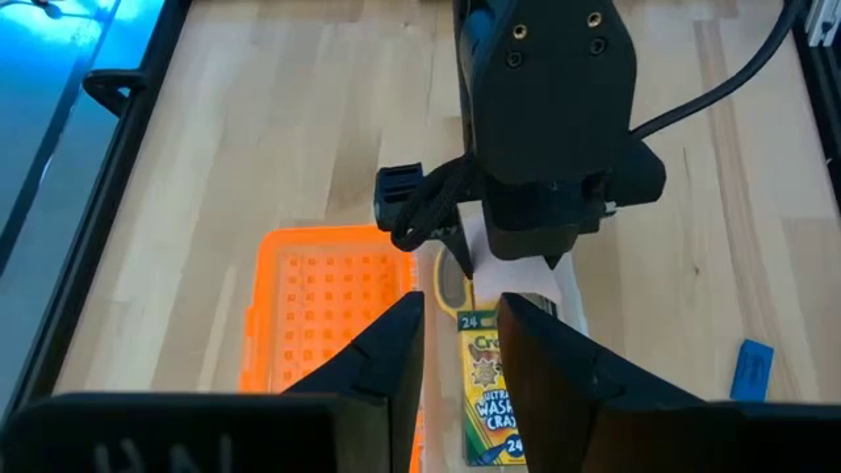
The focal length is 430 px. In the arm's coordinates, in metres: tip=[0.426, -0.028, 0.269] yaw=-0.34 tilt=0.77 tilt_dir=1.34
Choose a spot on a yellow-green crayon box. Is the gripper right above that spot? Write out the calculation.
Yellow-green crayon box: pixel (492, 435)
Where the gripper would land: (473, 390)
Offset right in the image ≈ 0.012 m
Offset up in the image ≈ -0.031 m
Image right, in the arm's axes = (cos(yaw), sin(yaw)) = (cos(-0.34), sin(-0.34)) = (0.943, -0.333)
Image up, in the arm's axes = (-sin(yaw), cos(yaw)) = (0.333, 0.943)
Move = offset right · image right + offset up · image up = 0.012 · (0.943, -0.333) + (-0.031) · (0.333, 0.943) = (0.001, -0.033) m
Goal = tip + move = (0.426, -0.028) + (0.001, -0.033) = (0.427, -0.061) m
Distance to move = √(0.001² + (-0.033)²) = 0.033 m
Lined up (within 0.02 m)? 0.033 ≥ 0.02, so no
